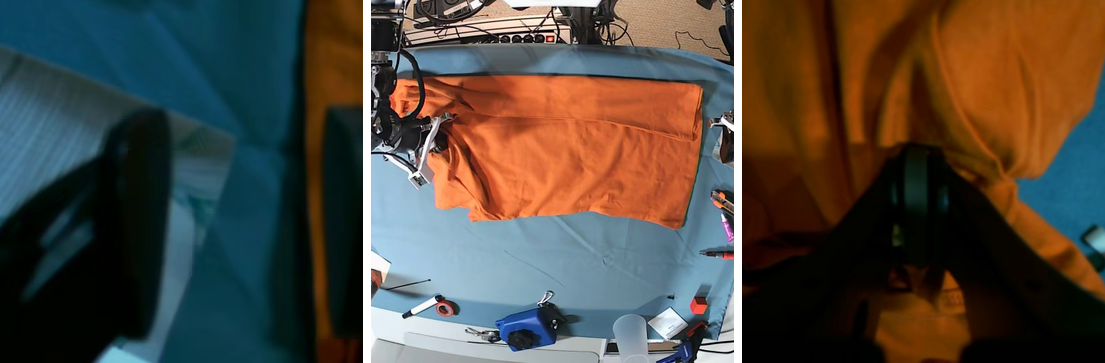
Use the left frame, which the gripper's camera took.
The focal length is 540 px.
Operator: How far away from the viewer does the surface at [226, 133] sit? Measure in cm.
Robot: The surface at [226, 133] sits about 21.4 cm away.
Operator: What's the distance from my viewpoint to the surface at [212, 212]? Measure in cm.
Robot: Maybe 20.8 cm.
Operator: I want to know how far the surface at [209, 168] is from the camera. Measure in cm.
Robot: About 21.1 cm from the camera.
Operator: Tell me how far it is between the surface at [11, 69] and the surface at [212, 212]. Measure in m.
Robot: Roughly 0.095 m in a straight line.
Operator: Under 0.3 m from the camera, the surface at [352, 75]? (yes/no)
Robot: yes
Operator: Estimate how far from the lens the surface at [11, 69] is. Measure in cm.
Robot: Looks like 22.0 cm.
